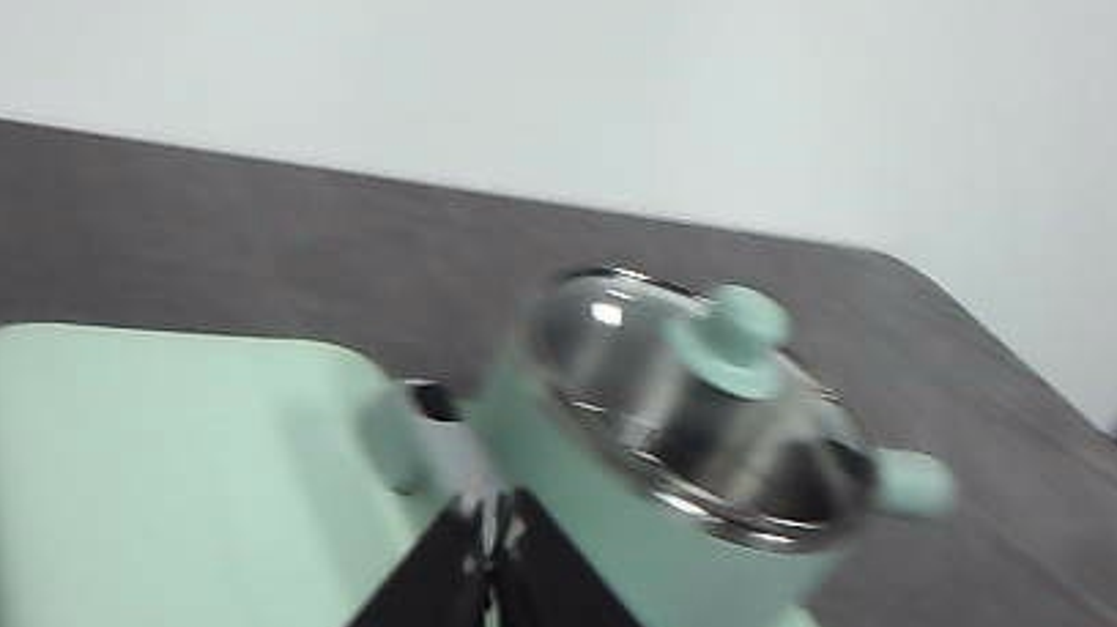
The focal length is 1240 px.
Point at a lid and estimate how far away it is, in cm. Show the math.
Location: (674, 381)
Edges: (581, 271), (838, 529)
Span in pixels = √((838 − 581)² + (529 − 271)²) = 364 px
Real span ≈ 14.1 cm
Depth = focal length × real span ÷ span in pixels = 1240 × 14.1 ÷ 364 = 48.0 cm
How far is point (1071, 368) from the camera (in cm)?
144.3
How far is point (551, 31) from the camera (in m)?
0.873
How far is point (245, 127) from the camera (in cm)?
81.5
